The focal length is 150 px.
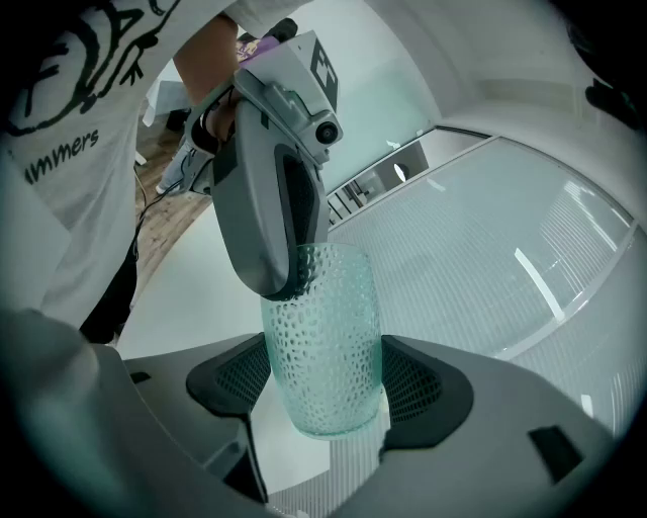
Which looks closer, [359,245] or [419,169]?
[359,245]

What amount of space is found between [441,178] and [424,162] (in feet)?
3.793

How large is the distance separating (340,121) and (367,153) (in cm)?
48.0

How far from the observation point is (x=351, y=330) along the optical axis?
0.071 m

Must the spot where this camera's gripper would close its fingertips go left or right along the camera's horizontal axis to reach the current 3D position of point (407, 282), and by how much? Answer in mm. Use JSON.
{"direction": "right", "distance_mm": 373}

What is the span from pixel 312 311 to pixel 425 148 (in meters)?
2.295

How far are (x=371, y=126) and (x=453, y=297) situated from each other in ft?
6.141

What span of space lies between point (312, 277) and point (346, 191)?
2179 mm

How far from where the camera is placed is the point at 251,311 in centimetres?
39.9

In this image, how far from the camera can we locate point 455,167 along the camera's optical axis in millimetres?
741

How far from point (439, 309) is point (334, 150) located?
1870 mm

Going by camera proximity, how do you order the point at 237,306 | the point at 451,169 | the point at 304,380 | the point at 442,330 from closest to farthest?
the point at 304,380 < the point at 237,306 < the point at 442,330 < the point at 451,169

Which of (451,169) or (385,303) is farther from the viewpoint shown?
(451,169)

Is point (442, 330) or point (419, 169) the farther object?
point (419, 169)

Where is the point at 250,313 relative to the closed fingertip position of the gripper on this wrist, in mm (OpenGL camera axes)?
(-198, -99, -287)

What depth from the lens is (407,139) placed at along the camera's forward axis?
4.591ft

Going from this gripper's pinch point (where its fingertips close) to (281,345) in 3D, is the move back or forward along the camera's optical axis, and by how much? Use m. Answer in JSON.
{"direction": "back", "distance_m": 0.034}

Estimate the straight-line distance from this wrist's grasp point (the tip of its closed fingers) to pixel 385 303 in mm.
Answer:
605

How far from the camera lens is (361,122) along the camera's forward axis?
1.356 m

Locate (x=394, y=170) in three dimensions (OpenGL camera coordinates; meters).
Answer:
(0.909, 1.123, -1.691)

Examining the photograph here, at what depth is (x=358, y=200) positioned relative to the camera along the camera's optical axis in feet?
6.769

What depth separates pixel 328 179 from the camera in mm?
1835

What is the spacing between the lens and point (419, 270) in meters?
0.603

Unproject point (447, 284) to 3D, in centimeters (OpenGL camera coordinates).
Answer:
(47.7, -10.0, -49.2)

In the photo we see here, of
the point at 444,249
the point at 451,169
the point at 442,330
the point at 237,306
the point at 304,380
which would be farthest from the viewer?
the point at 451,169

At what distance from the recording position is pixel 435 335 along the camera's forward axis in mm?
427

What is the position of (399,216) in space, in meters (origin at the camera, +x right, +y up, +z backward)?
(0.465, 0.260, -0.858)
